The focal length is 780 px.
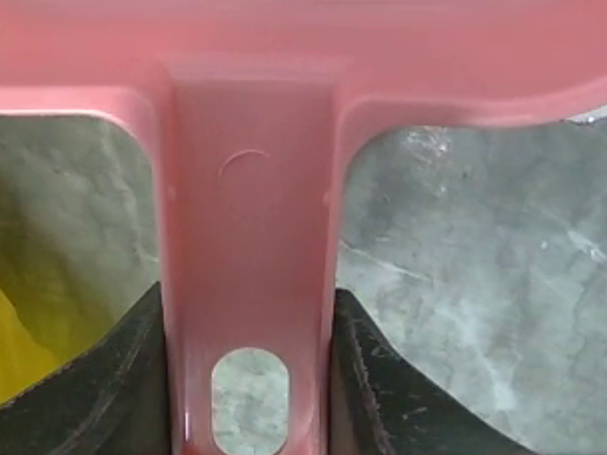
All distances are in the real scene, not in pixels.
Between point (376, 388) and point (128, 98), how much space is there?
0.050m

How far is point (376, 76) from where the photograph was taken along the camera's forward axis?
10.8cm

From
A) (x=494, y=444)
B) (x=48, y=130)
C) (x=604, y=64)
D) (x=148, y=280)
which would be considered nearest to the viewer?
(x=494, y=444)

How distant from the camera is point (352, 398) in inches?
3.68

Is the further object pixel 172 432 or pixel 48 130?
pixel 48 130

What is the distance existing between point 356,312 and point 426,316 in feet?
0.190

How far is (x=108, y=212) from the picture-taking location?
0.561 feet

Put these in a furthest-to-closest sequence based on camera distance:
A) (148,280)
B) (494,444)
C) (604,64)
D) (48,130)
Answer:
(148,280) → (48,130) → (604,64) → (494,444)

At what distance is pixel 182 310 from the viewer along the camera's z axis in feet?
0.390

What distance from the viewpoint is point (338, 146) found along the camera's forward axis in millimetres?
108

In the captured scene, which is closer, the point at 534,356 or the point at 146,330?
the point at 146,330

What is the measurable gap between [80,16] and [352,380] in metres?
0.068

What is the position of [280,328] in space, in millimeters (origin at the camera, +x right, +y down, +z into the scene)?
(-4, 15, 120)

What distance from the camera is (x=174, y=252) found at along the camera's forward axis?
0.375 ft

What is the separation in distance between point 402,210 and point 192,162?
0.066 m

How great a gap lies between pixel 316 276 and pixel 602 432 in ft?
0.405

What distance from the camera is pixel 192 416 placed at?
0.126 meters

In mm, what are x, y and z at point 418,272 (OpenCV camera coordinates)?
(25, 10, 174)

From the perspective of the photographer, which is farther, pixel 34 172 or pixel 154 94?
pixel 34 172

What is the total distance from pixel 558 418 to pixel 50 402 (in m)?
0.148

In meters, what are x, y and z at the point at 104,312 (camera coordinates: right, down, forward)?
(-0.049, 0.021, 0.191)

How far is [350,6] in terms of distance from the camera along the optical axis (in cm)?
12.3

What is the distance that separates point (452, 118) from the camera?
10.5 centimetres
